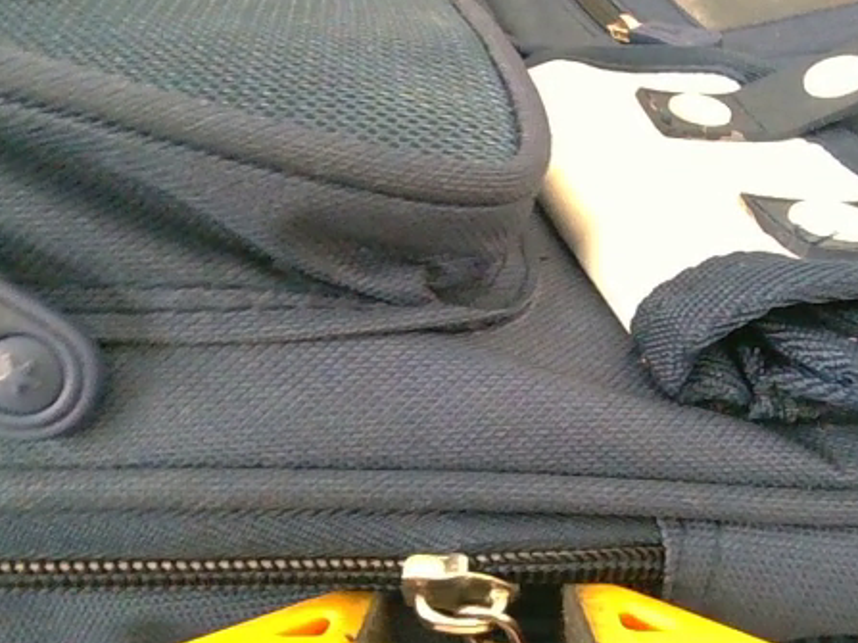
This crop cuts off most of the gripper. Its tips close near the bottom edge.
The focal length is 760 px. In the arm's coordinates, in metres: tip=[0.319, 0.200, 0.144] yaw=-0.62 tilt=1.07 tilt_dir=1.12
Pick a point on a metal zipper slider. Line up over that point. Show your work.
Metal zipper slider: pixel (453, 588)
Where the gripper would land: (477, 621)
Error right in the image ≈ 0.000 m
Error up in the image ≈ 0.002 m
Image right, in the arm's axes = (cos(yaw), sin(yaw)) = (cos(-0.62), sin(-0.62)) = (0.814, -0.581)
Image up, in the arm's axes = (-sin(yaw), cos(yaw)) = (0.581, 0.814)
Move = error right * image right + error up * image up = 0.000 * (0.814, -0.581) + 0.002 * (0.581, 0.814) = (0.001, 0.002) m
New position = tip + move = (0.319, 0.200) + (0.001, 0.002) = (0.320, 0.202) m
Distance to move = sqrt(0.001^2 + 0.002^2) = 0.002 m
Lined up before moving (within 0.02 m)? 0.002 < 0.02, so yes
